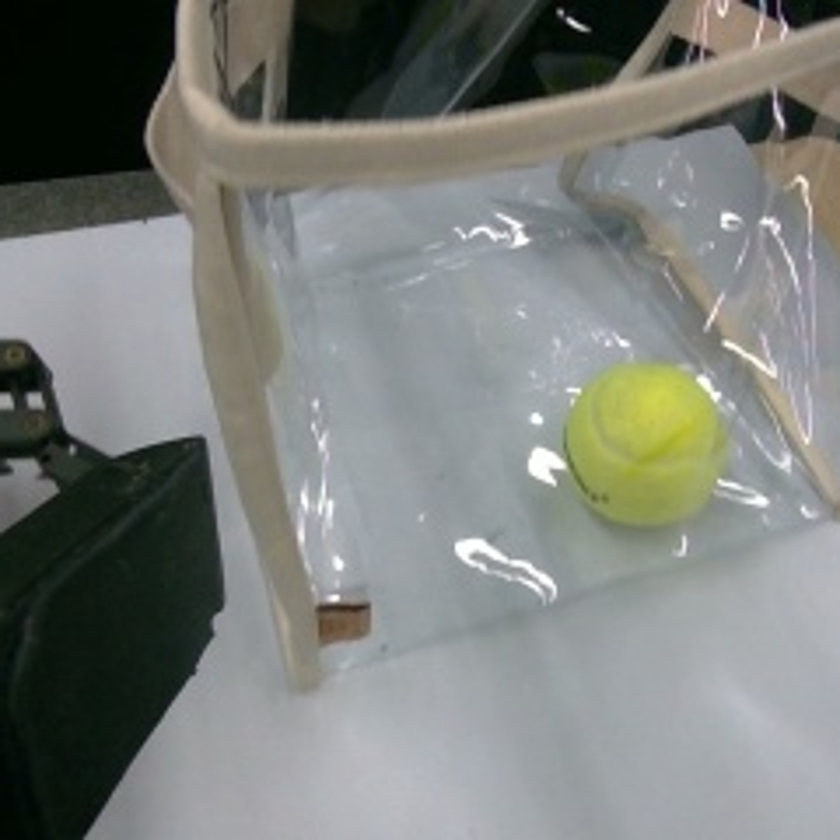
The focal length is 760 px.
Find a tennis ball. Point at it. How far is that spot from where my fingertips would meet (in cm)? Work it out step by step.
Where the fingertips would meet: pixel (573, 463), depth ≈ 11.2 cm
Tennis ball: pixel (645, 432), depth ≈ 28.4 cm
Ahead = object depth − fingertip depth = 28.4 − 11.2 = 17.2 cm
Right of the fingertips ≈ 4.0 cm
Down from the fingertips ≈ -0.2 cm
Straight-line distance = √(ahead² + right² + down²) = √(17.2² + 4.0² + (-0.2)²) = 17.7 cm
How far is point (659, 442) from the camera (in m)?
0.283
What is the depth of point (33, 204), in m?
1.281
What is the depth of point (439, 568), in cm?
31.1
